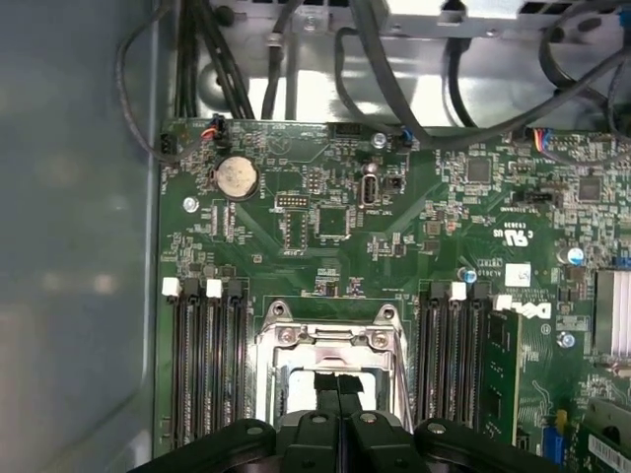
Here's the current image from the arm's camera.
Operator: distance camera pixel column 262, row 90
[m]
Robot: 0.217 m
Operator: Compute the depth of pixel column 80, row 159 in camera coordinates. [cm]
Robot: 13.7 cm
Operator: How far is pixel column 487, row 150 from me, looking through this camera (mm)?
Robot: 202 mm
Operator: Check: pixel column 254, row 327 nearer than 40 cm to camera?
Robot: yes
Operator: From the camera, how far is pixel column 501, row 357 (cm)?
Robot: 18.1 cm
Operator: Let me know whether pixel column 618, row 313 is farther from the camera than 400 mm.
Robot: no
